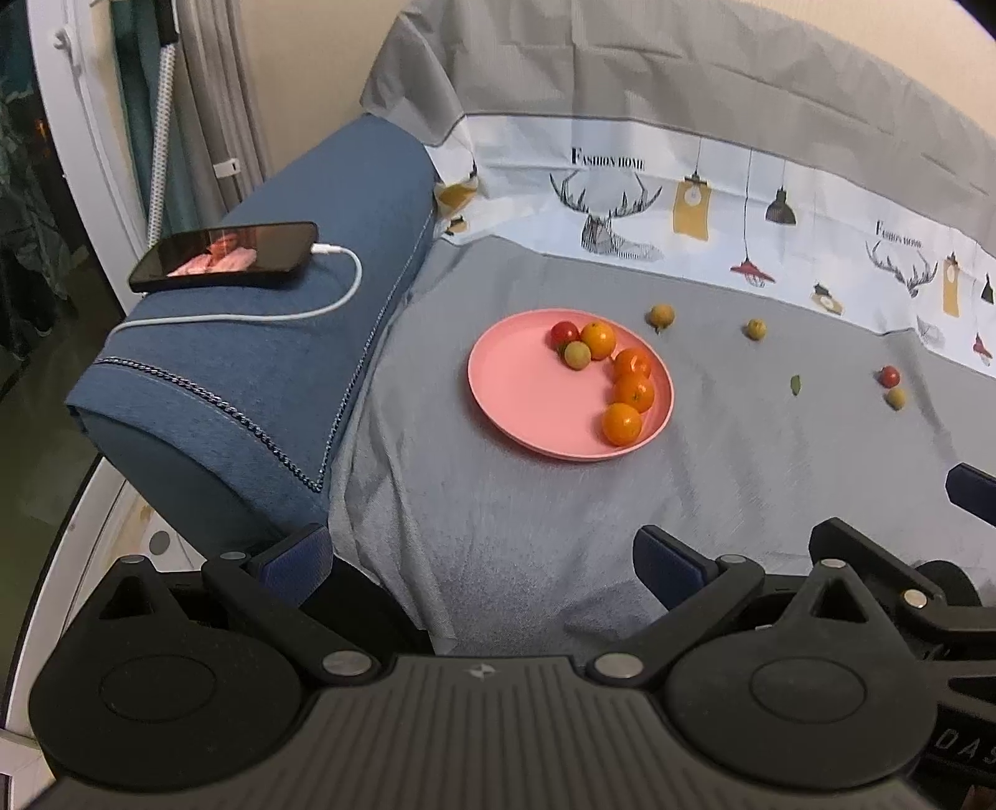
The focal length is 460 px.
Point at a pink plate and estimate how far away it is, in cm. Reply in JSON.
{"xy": [548, 406], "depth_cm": 43.4}
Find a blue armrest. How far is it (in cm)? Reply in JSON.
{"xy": [223, 423], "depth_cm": 24.7}
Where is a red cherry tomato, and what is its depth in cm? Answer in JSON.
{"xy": [565, 333], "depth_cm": 47.5}
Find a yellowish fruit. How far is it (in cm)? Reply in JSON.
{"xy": [662, 316], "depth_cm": 51.9}
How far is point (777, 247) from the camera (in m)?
0.634
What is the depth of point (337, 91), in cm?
77.9
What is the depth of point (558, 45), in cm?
54.2
